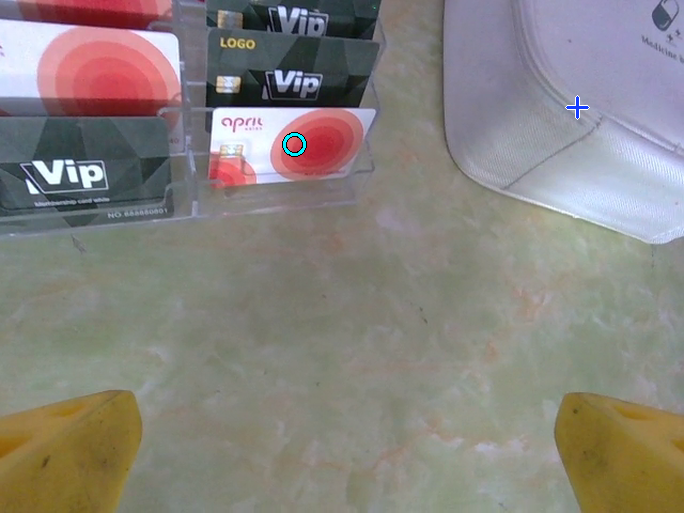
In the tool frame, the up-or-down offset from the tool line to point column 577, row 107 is 31 mm up.
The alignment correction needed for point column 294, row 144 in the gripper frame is 30 mm to the left and 15 mm up.
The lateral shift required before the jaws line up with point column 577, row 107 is 130 mm to the right.
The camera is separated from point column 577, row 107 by 237 mm.
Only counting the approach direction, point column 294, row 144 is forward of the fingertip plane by 155 mm.
